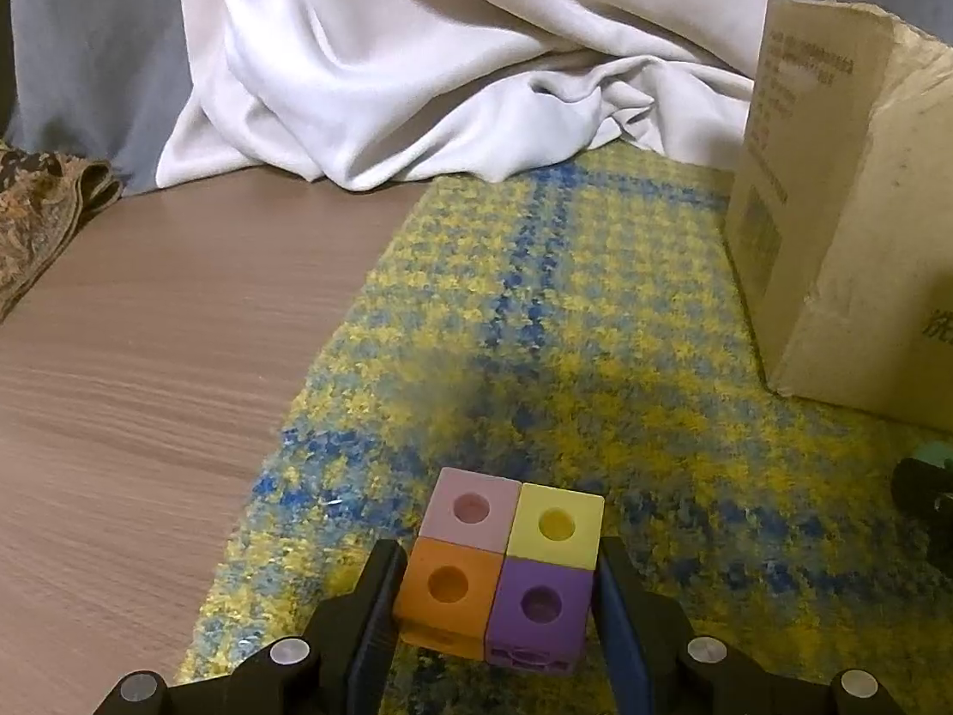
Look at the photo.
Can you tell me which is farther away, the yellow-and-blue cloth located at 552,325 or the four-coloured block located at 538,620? The yellow-and-blue cloth, it's more distant.
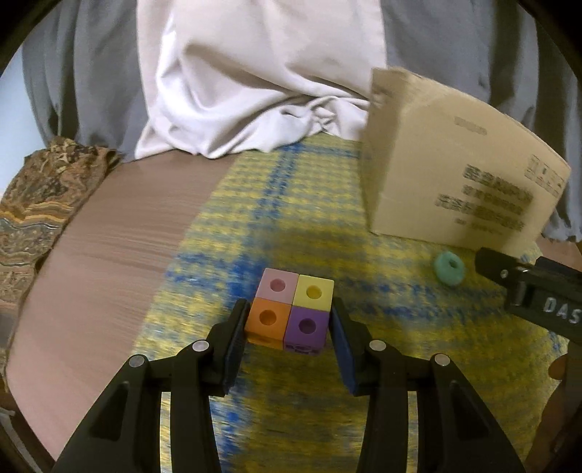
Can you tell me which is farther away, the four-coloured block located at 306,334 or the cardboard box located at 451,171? The cardboard box, it's more distant.
